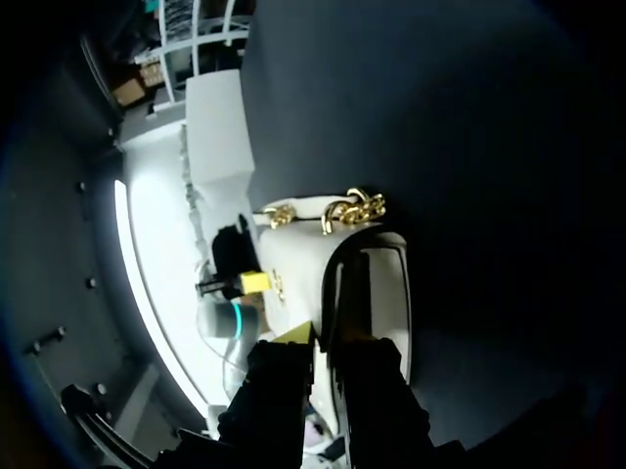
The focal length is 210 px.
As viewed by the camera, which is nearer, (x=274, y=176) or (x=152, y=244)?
(x=274, y=176)

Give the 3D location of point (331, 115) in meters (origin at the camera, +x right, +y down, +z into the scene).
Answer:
(0.006, -0.089, 0.127)

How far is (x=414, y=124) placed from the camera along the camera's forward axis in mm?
75

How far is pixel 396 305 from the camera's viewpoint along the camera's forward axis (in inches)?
4.22

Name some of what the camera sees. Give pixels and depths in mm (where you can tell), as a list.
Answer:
- table (469, 147): 56 mm
- gold chain (355, 208)

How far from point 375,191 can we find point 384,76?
6.6 cm

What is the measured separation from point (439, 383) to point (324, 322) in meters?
0.09

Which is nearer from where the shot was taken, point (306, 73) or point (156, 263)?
point (306, 73)

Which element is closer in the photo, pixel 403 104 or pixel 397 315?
pixel 403 104

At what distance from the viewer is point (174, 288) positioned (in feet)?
7.47

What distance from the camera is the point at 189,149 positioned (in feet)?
1.14

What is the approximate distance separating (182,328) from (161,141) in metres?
2.84

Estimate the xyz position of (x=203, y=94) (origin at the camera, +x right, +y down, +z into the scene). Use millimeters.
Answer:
(-285, -355, 339)

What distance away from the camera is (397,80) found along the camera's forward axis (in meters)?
0.07

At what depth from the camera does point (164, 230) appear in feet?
7.43

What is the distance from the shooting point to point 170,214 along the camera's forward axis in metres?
2.30

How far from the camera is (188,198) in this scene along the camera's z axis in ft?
5.61

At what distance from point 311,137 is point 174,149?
3.33 meters
